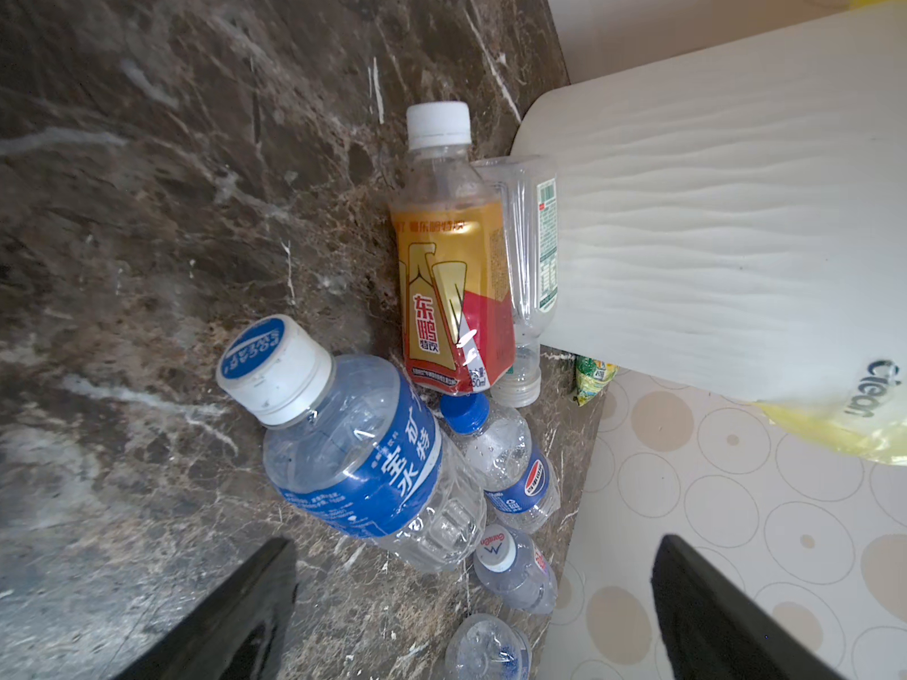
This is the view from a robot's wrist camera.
Please say whether the white cap at pixel (274, 369) appears left or right of the green-yellow snack packet in the photo.
[A] right
[B] left
Answer: [B] left
To be at the green-yellow snack packet, must the white cap at pixel (274, 369) go farther from the camera or closer to it?
[A] farther
[B] closer
Answer: [A] farther
Estimate the width of the white cap at pixel (274, 369): is it above 0.08 m?
[A] No
[B] Yes
Answer: [A] No
